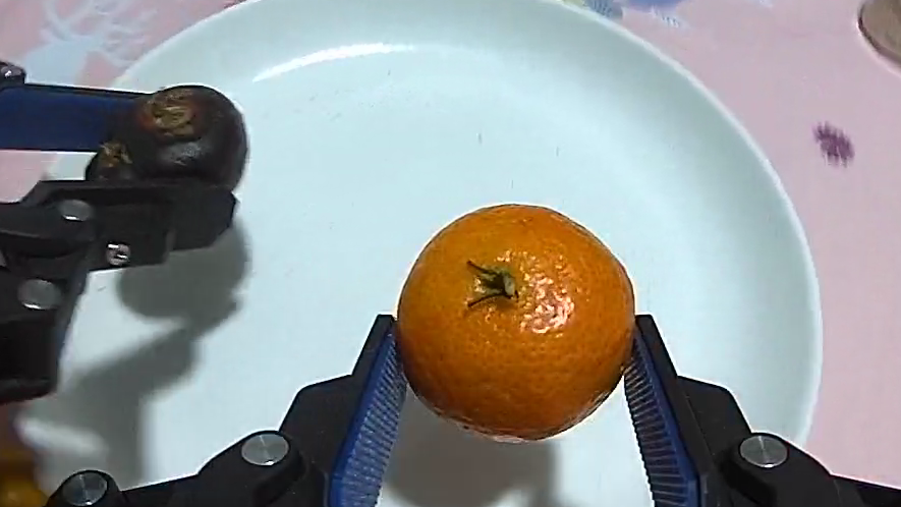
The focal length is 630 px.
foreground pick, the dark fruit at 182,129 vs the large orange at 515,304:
large orange
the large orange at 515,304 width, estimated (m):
0.042
